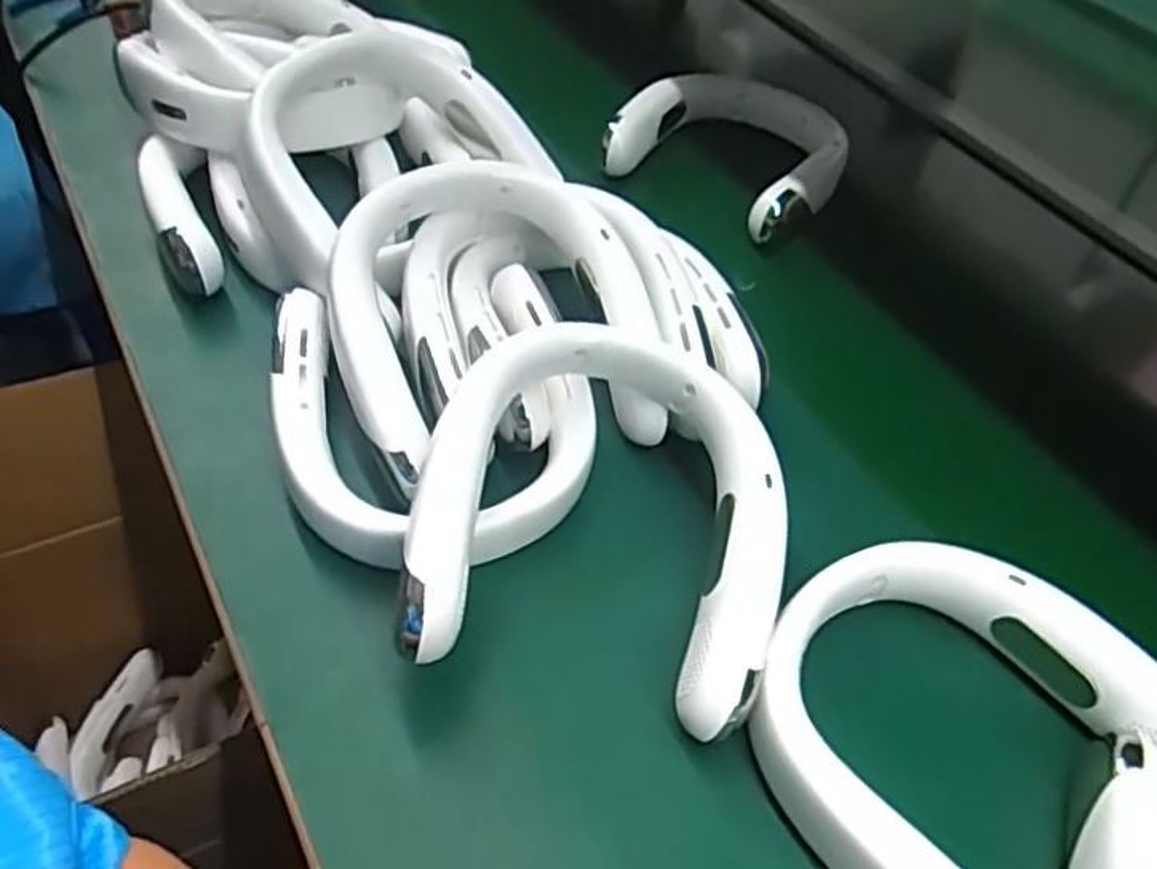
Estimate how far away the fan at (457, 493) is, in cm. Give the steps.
Edge pixels: (418, 479), (783, 581)
Actual span ≈ 19.4 cm
Span in pixels = √((783 - 418)² + (581 - 479)²) = 379 px
Focal length ≈ 890 px
Depth = focal length · actual span / span in pixels = 890 · 19.4 / 379 = 45.6 cm
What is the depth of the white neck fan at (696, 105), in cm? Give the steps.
Edge pixels: (627, 100), (831, 196)
Actual span ≈ 20.6 cm
Span in pixels = √((831 - 627)² + (196 - 100)²) = 225 px
Depth = focal length · actual span / span in pixels = 890 · 20.6 / 225 = 81.5 cm
